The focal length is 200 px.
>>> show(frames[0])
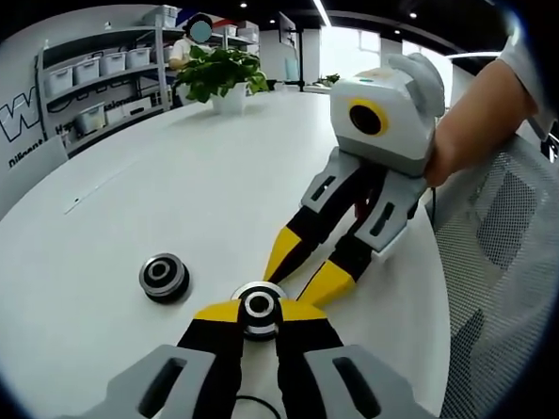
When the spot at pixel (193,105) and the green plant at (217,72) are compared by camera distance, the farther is the spot at pixel (193,105).
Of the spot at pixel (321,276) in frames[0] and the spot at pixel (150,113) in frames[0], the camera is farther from the spot at pixel (150,113) in frames[0].
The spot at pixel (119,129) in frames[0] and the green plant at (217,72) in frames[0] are 84.1 in apart.
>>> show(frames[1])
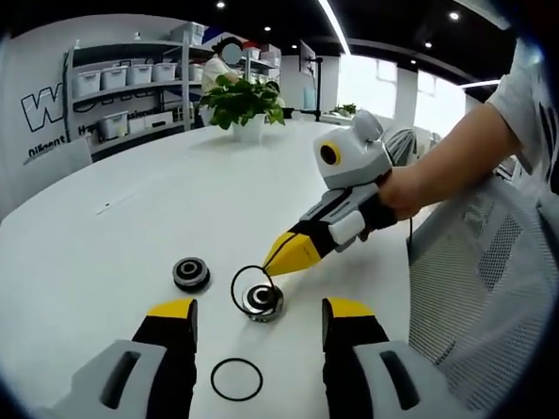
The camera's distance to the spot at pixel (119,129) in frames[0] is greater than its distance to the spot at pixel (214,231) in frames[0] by 59.2 in.
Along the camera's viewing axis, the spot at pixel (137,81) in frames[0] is 68.7 in out.
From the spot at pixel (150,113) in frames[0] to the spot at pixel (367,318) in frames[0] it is 113.5 in.
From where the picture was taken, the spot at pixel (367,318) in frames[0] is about 5.1 in away.
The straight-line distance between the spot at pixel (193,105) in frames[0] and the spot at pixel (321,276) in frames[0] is 48.9 in.
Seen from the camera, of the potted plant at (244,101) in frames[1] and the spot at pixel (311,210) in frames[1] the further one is the potted plant at (244,101) in frames[1].
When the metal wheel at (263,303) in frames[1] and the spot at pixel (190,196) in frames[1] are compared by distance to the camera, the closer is the metal wheel at (263,303) in frames[1].
